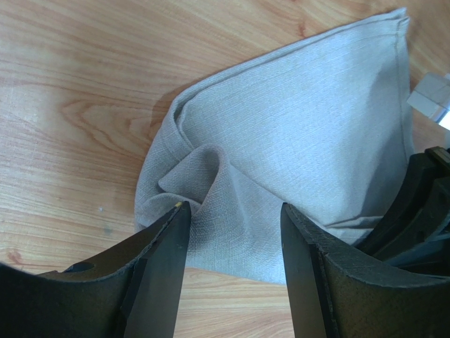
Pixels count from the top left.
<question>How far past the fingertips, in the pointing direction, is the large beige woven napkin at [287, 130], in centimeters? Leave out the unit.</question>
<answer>7.5</answer>
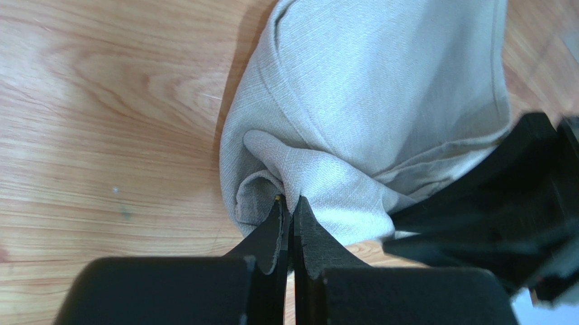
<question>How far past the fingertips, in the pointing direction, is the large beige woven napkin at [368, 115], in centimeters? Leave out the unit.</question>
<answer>6.5</answer>
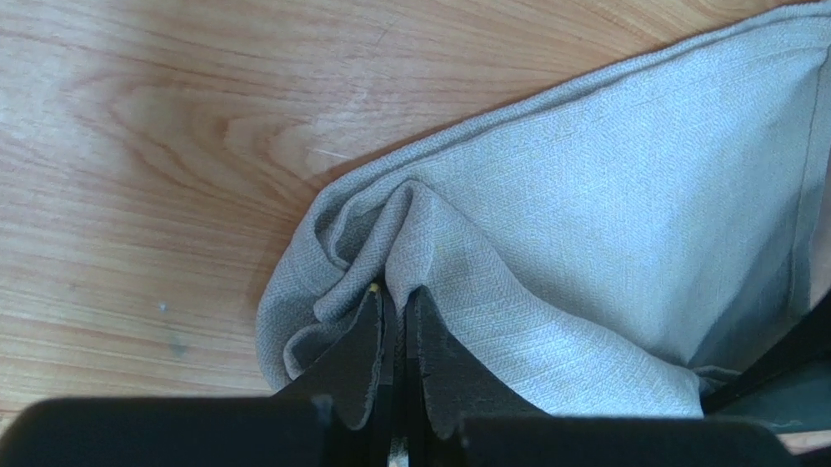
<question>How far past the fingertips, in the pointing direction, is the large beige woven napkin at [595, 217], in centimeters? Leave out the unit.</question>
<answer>3.6</answer>
